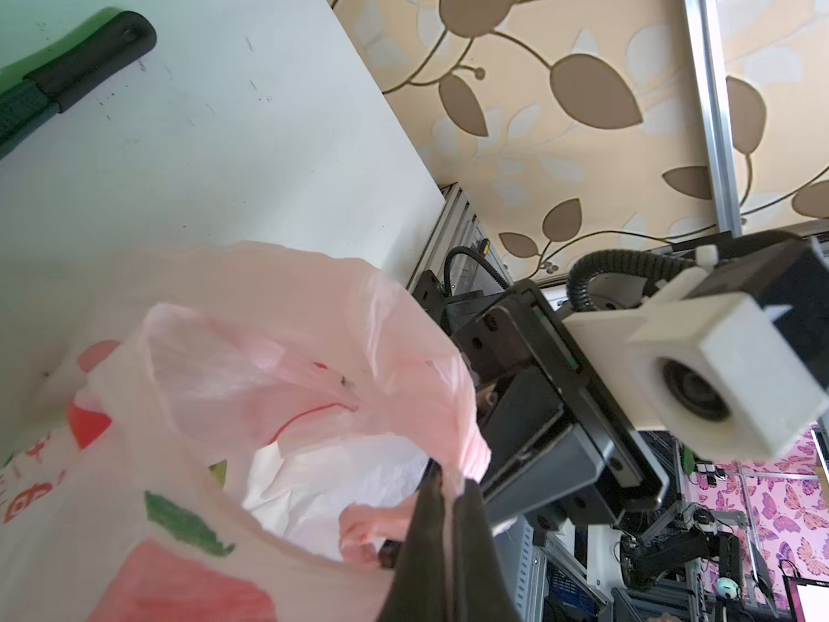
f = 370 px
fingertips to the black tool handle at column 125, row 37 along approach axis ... 289 mm
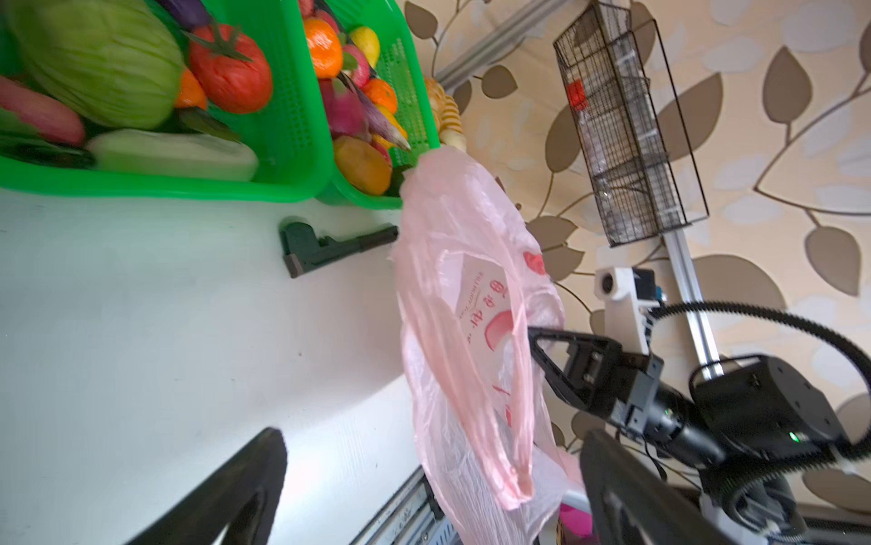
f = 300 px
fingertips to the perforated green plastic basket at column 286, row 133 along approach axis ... 320 mm
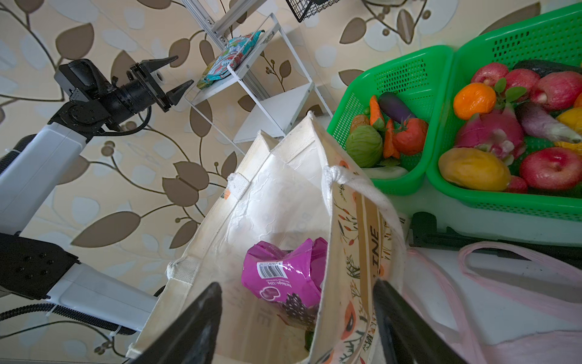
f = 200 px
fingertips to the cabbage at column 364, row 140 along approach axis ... 378 mm
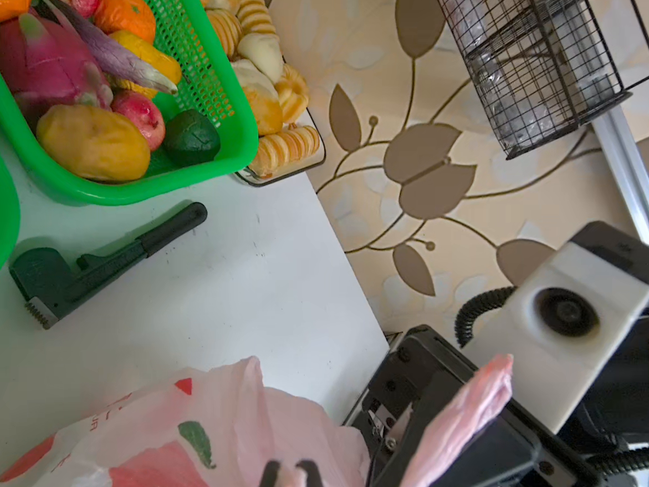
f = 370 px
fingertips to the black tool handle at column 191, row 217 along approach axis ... 384 mm
